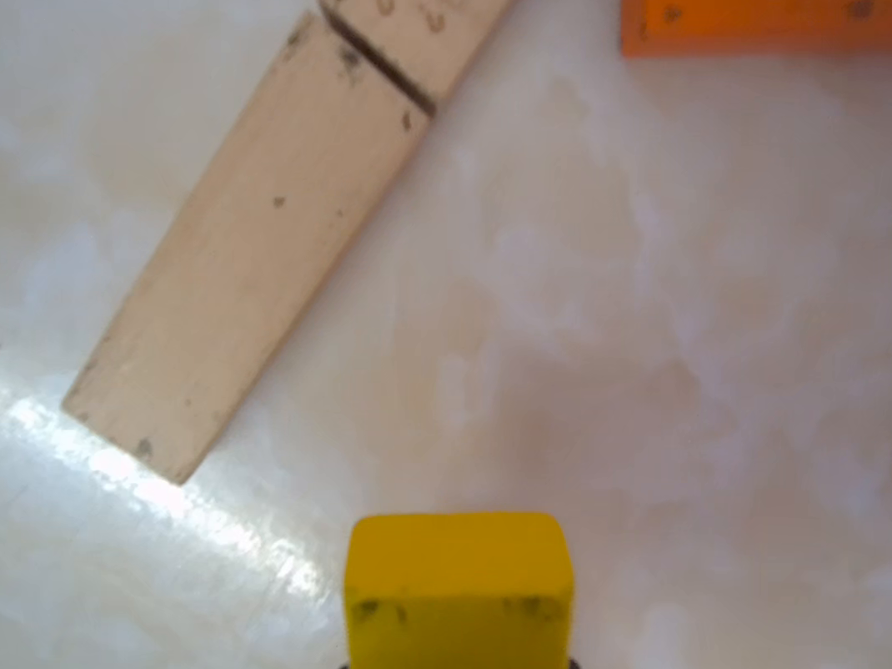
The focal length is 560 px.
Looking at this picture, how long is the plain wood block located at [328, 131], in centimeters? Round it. Approximately 8 centimeters.
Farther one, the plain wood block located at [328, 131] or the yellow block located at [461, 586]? The plain wood block.
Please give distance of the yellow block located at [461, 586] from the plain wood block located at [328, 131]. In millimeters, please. Approximately 69 millimeters.
